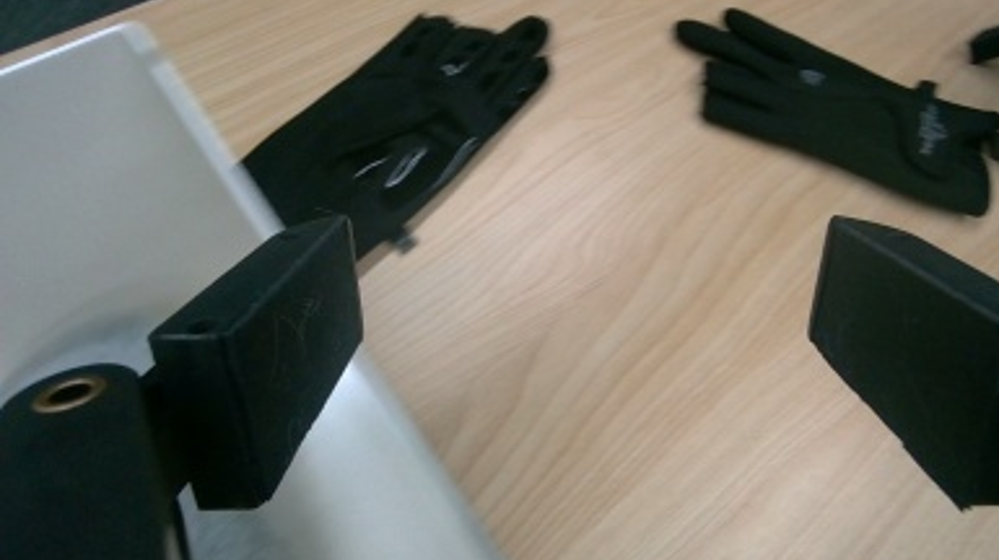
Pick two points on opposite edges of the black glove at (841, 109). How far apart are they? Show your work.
Actual span ≈ 18.1 cm
Edge pixels: (709, 61), (981, 161)
Apparent span = √((981 − 709)² + (161 − 61)²) = 290 px
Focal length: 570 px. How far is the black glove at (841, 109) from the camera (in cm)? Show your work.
Distance = focal length × actual span ÷ apparent span = 570 × 18.1 ÷ 290 = 35.6 cm
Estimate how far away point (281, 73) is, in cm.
35.2
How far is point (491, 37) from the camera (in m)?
0.36
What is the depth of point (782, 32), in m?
0.39
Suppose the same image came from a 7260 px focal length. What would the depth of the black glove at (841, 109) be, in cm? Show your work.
Distance = focal length × actual span ÷ apparent span = 7260 × 18.1 ÷ 290 = 453.1 cm
